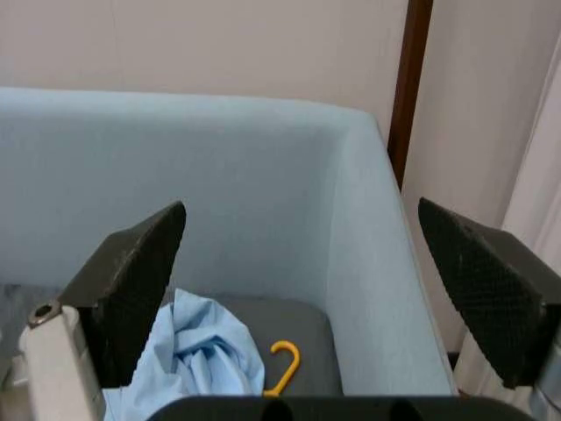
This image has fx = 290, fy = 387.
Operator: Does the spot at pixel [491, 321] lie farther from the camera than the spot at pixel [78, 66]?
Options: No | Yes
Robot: No
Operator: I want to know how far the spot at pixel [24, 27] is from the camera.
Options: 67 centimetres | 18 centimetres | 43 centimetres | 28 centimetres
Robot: 43 centimetres
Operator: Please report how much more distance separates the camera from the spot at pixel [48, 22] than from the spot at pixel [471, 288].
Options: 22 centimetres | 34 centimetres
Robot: 34 centimetres
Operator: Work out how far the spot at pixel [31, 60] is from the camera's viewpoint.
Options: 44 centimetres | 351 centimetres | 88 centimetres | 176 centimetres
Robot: 44 centimetres
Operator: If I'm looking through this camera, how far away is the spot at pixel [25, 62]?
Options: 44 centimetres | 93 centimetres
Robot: 44 centimetres
